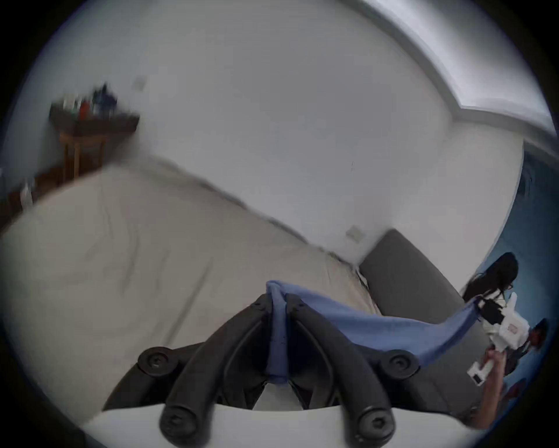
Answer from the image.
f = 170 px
**Question:** Does pixel (x=248, y=283) lie beyond 100 centimeters of the camera? Write 1 for yes and 0 for no.
**Answer:** 0

**Question:** For this photo, is pixel (x=275, y=122) or pixel (x=192, y=285) closer to the camera?
**Answer:** Pixel (x=192, y=285)

**Question:** How far away does pixel (x=276, y=223) sit from the point where this was shot? A rough figure will do.
**Answer:** Approx. 124 centimeters

**Question:** Which is nearer to us in this shot, pixel (x=355, y=237) or pixel (x=324, y=173)?
**Answer:** Pixel (x=324, y=173)

**Question:** From the camera, how far is pixel (x=284, y=198)? A rough figure will do.
**Answer:** Approx. 115 centimeters

